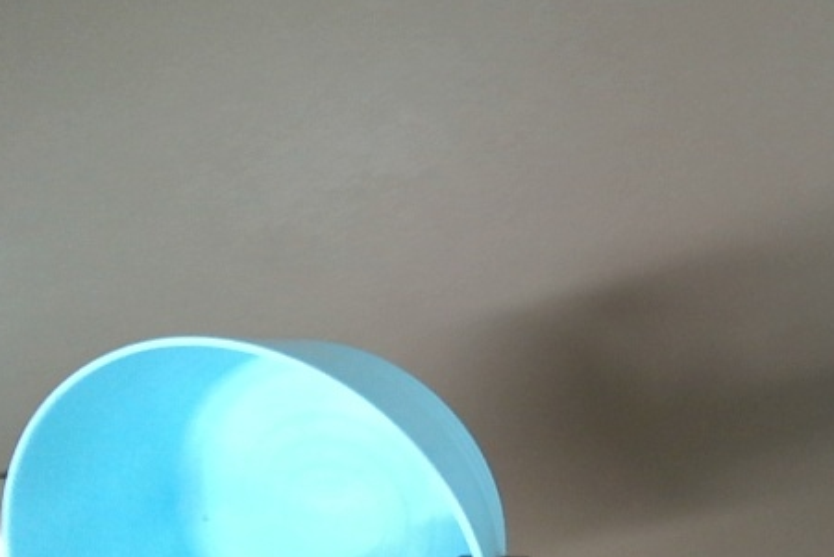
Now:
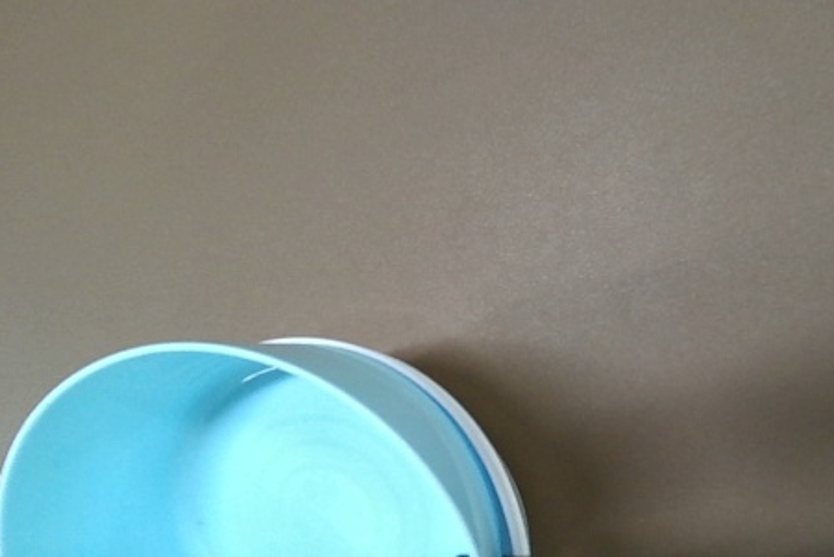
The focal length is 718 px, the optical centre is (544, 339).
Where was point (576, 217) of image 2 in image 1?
hidden
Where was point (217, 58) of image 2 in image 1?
out of view
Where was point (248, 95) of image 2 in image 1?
out of view
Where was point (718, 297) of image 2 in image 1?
hidden
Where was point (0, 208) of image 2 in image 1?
out of view
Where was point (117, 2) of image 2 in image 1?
out of view
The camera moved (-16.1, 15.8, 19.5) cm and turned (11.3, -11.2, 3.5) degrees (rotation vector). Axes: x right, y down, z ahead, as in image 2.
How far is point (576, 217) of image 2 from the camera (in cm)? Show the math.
In image 1: hidden, so can't triangulate
Depth by eye ≈ 20.8 cm
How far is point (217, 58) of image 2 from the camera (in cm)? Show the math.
In image 1: out of view, so can't triangulate
Depth by eye ≈ 24.0 cm
